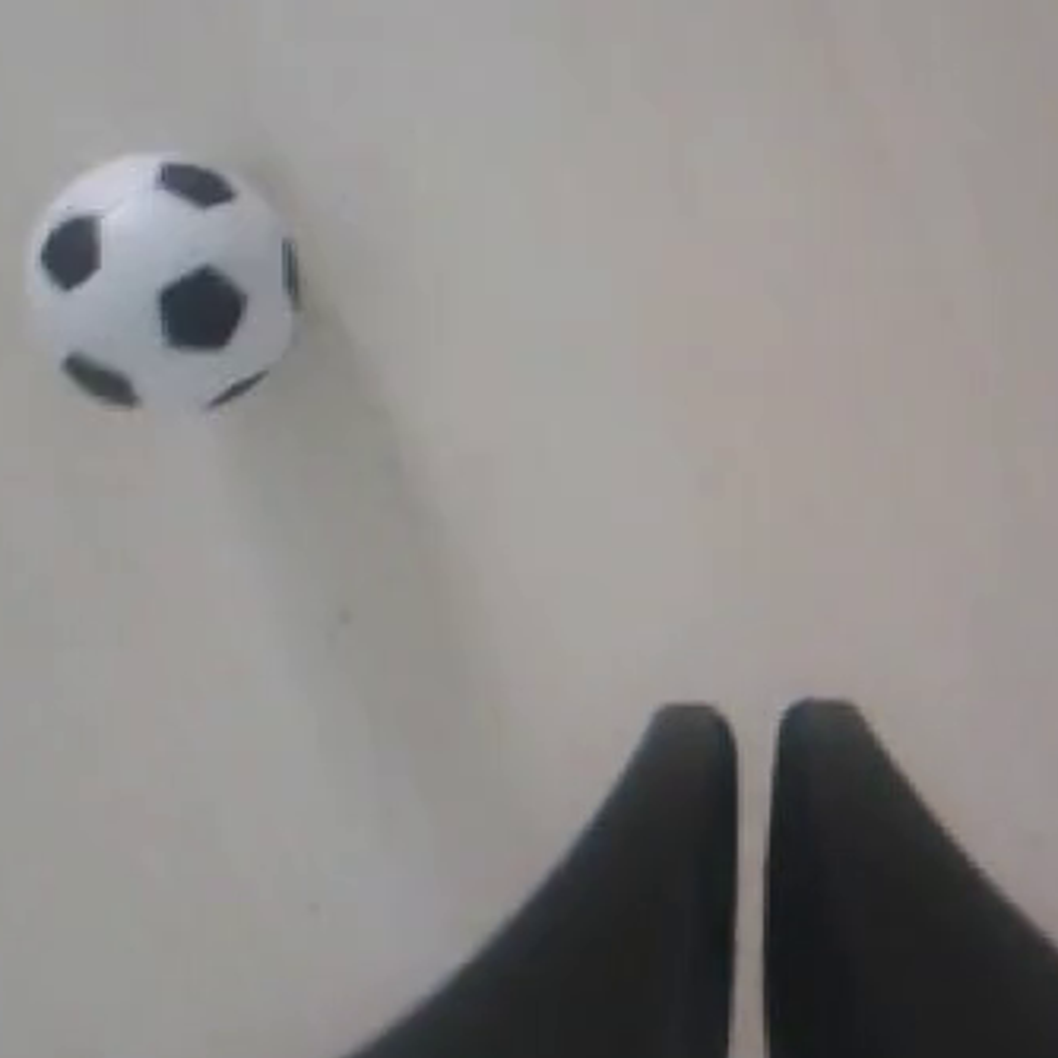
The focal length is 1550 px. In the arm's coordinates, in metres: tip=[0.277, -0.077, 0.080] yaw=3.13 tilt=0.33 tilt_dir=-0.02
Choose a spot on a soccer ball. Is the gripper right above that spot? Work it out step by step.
Soccer ball: at (159, 283)
Going straight down, the gripper lands at: (1006, 479)
Error right in the image ~ -0.104 m
Error up in the image ~ 0.025 m
Image right, in the arm's axes = (cos(yaw), sin(yaw)) = (cos(3.13), sin(3.13)) = (-1.000, 0.012)
Image up, in the arm's axes = (-sin(yaw), cos(yaw)) = (-0.012, -1.000)
Move = error right * image right + error up * image up = -0.104 * (-1.000, 0.012) + 0.025 * (-0.012, -1.000) = (0.104, -0.026) m
Goal = tip + move = (0.277, -0.077) + (0.104, -0.026) = (0.381, -0.103) m
Length of the move = sqrt(0.104**2 + (-0.026)**2) = 0.107 m
Lined up (within 0.02 m)? 0.107 >= 0.02, so no
